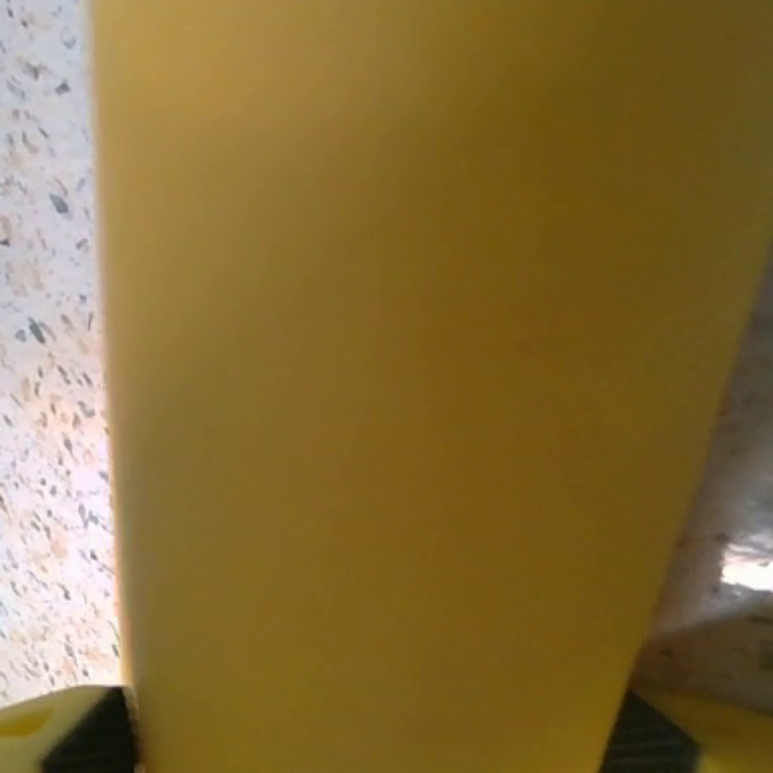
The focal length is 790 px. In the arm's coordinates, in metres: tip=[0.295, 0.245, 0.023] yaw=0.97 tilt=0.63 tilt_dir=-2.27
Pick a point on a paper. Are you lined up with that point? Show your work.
Paper: at (456, 344)
Spot straight below the gripper: (370, 723)
Error right in the picture: about 0.015 m
Error up in the picture: about 0.051 m
Picture right, in the arm's axes = (cos(yaw), sin(yaw)) = (cos(0.97), sin(0.97)) = (0.565, 0.825)
Picture up, in the arm's axes = (-sin(yaw), cos(yaw)) = (-0.825, 0.565)
Move = error right * picture right + error up * picture up = 0.015 * (0.565, 0.825) + 0.051 * (-0.825, 0.565) = (-0.034, 0.041) m
New position = tip + move = (0.295, 0.245) + (-0.034, 0.041) = (0.261, 0.286) m
Length of the move = sqrt((-0.034)^2 + 0.041^2) = 0.053 m
Lined up (within 0.02 m)? 0.053 >= 0.02, so no
